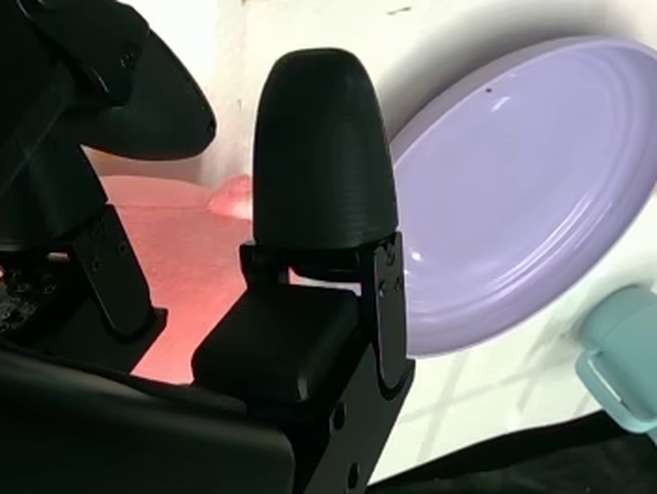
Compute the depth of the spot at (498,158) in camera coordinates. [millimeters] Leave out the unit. 373
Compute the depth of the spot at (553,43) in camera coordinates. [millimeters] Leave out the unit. 313
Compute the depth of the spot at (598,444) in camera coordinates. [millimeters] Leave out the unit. 1083
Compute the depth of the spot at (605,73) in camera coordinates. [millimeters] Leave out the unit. 349
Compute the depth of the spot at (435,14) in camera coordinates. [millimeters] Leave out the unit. 307
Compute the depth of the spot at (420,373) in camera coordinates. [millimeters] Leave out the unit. 488
